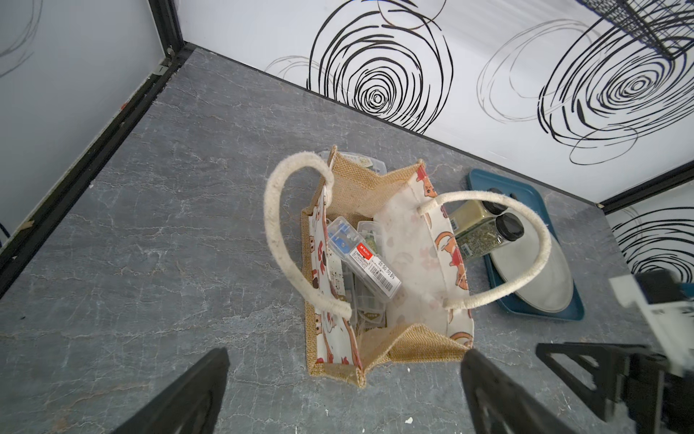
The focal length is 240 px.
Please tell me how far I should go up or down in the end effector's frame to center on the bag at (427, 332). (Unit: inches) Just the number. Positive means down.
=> 3.8
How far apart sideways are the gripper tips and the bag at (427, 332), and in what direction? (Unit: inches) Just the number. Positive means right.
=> 3.0
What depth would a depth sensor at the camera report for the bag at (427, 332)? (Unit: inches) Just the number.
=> 8.6
